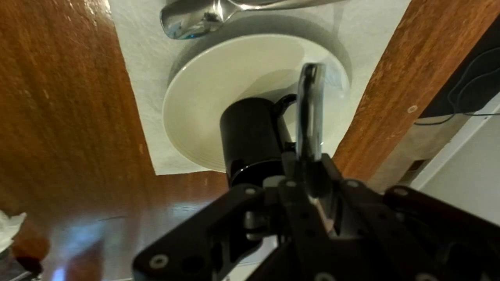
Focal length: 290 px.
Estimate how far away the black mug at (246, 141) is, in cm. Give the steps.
Physical size ≈ 7.7 cm
Edge pixels: (222, 144), (290, 138)
Size in the image = sqrt((290 - 222)^2 + (144 - 138)^2) = 68 px
Distance from the camera = focal length * physical size / size in the image = 290 * 7.7 / 68 = 32.8 cm
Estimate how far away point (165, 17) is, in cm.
23.4
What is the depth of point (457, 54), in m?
0.350
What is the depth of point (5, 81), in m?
0.280
